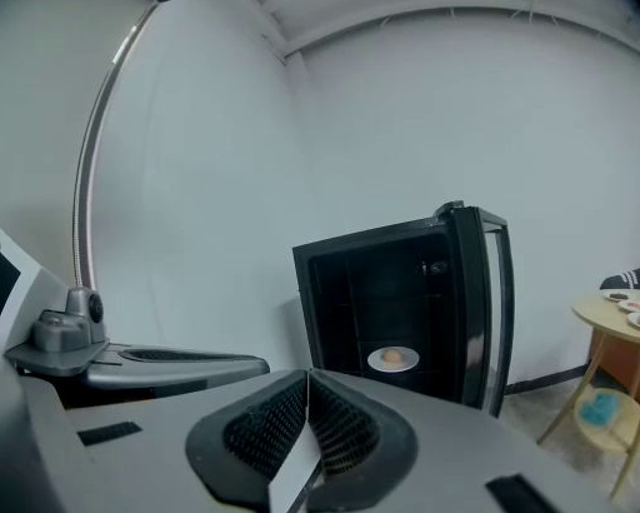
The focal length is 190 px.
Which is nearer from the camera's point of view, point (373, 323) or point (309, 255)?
point (309, 255)

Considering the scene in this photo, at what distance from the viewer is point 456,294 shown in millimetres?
332

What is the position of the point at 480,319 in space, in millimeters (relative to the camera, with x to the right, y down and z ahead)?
(297, 109, 280)

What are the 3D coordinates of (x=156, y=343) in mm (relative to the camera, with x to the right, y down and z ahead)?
(-348, 181, 296)

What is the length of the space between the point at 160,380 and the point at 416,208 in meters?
1.124

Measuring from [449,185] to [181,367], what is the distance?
1.207m

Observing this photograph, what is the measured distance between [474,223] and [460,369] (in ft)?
0.949

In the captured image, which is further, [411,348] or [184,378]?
[411,348]

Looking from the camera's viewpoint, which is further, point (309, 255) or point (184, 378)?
point (309, 255)

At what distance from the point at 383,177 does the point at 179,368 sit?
3.789 ft

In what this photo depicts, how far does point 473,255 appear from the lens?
291mm

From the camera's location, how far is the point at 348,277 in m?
0.728

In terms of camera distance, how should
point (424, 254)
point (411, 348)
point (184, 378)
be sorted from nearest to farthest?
point (184, 378) → point (424, 254) → point (411, 348)

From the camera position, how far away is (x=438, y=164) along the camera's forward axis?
911 mm

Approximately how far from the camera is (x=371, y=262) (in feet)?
2.273

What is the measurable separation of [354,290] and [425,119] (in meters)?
1.080

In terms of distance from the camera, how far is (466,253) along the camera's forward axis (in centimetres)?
29.9

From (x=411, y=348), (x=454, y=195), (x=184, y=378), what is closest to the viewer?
(x=184, y=378)

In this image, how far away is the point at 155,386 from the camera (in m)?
0.058

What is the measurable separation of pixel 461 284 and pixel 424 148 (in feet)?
3.152

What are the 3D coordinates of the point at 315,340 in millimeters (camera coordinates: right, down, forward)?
(-10, 222, 468)

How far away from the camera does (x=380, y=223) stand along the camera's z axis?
40.45 inches

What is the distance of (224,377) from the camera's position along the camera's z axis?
0.090 m
